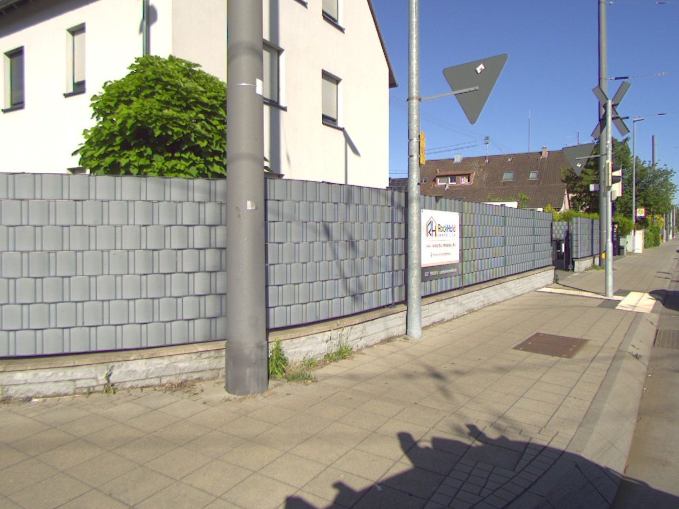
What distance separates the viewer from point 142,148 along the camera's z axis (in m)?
5.82

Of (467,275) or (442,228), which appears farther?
(467,275)

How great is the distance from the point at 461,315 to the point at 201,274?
498 centimetres

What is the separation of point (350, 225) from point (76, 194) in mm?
2807

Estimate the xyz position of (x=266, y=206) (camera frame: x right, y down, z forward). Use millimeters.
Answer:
(-603, -381, 4175)

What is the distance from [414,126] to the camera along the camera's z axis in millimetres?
6499

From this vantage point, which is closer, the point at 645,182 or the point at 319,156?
the point at 319,156

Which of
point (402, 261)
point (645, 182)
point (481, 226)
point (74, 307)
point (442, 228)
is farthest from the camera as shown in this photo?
point (645, 182)

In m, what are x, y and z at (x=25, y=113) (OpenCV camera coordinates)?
(-7.43, -3.20, 11.50)

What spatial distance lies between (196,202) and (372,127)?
41.1ft

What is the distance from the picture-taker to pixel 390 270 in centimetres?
645

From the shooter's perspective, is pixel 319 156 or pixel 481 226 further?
pixel 319 156

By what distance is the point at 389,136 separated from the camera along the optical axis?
17349 millimetres

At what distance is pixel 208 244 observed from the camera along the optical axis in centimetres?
445

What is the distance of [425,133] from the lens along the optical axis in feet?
21.5

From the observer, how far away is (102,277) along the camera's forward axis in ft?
13.4

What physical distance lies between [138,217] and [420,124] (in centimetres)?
380

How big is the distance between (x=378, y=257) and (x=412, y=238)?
65 cm

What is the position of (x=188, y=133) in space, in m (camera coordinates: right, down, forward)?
(-1.78, -1.37, 5.83)

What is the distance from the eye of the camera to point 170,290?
4.35 m

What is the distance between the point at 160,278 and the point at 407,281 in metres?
3.51

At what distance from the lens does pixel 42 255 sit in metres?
3.90

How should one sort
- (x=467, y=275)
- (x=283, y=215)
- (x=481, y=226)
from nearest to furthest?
(x=283, y=215)
(x=467, y=275)
(x=481, y=226)
